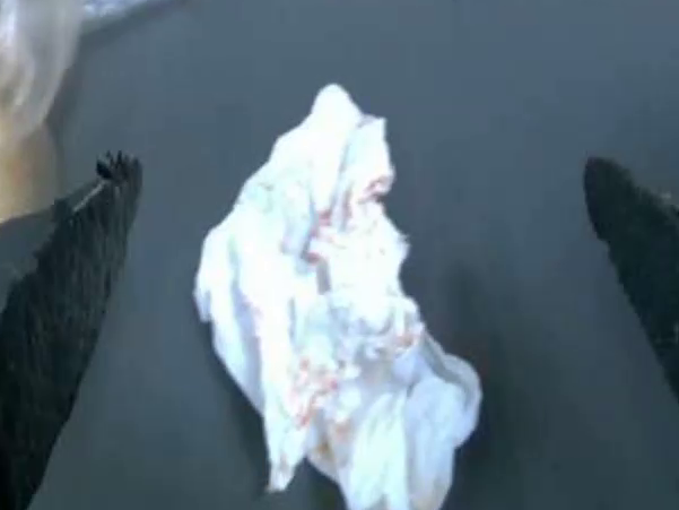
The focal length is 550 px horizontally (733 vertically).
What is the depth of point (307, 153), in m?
0.16
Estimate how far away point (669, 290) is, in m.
0.10
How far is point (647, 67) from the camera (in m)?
0.22
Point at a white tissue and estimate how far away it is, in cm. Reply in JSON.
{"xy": [320, 334], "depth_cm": 12.4}
